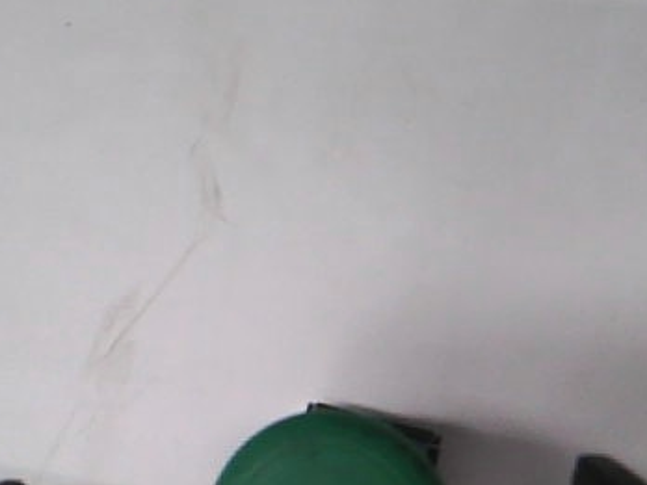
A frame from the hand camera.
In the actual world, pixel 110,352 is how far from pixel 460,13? I get 12 centimetres.
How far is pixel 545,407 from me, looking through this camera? 21 centimetres or so.
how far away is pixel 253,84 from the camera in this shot That's 23 centimetres.
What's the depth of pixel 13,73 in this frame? Maybe 24 centimetres.
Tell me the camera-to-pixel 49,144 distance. 24 centimetres or so.
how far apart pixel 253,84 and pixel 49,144 Best guess: 5 centimetres.
